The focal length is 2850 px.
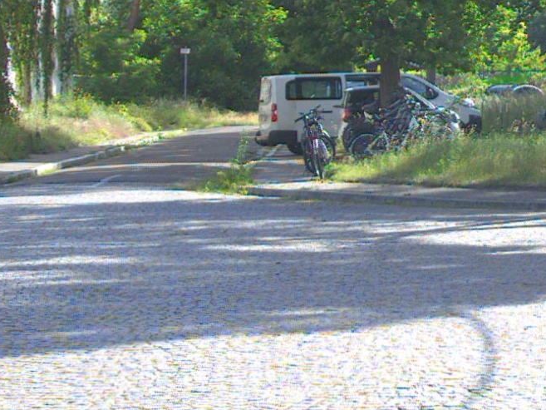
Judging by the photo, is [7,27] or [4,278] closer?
[4,278]

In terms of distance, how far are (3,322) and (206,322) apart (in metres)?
1.42

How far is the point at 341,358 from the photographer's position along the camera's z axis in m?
15.6

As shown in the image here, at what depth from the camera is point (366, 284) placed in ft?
69.5

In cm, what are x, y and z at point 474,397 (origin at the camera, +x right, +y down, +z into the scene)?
(96, 91, 1358)

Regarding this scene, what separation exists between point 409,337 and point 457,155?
2596cm

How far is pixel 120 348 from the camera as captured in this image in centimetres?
1638

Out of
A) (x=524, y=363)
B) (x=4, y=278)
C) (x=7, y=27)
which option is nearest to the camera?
(x=524, y=363)

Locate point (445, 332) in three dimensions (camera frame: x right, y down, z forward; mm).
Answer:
(1042, 766, 17227)

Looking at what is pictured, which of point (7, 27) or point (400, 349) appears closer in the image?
point (400, 349)

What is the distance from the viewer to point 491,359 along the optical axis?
50.9 feet

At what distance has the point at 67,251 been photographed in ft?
84.6

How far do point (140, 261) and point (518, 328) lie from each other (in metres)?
7.41

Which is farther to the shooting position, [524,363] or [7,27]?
[7,27]

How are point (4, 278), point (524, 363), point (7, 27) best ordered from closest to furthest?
point (524, 363) < point (4, 278) < point (7, 27)

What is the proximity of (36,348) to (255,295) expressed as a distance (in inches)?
153

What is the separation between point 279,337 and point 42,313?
9.32 ft

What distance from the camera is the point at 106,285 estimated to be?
2134cm

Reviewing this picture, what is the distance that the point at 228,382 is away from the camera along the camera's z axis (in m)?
14.4

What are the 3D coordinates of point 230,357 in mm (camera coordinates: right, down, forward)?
(-231, 832, 15739)

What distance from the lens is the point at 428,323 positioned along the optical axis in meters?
17.8

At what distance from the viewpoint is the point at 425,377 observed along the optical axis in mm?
14589

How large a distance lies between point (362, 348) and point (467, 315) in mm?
2412
